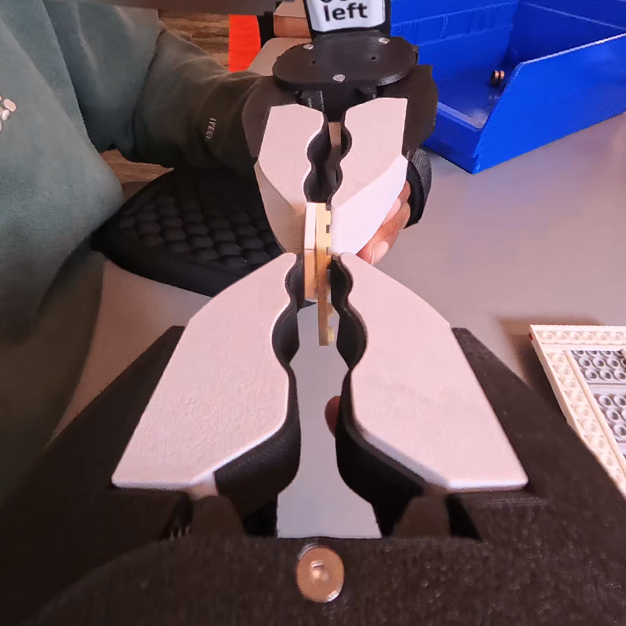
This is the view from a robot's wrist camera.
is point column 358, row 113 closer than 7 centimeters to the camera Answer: no
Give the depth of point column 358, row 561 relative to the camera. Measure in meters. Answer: roughly 0.053 meters
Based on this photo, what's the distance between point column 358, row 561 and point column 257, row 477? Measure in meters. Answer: roughly 0.024 meters
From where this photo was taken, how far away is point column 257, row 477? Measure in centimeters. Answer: roughly 7.1 centimeters
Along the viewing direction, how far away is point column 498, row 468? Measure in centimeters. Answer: roughly 6.7 centimeters
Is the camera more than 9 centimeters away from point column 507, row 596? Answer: no
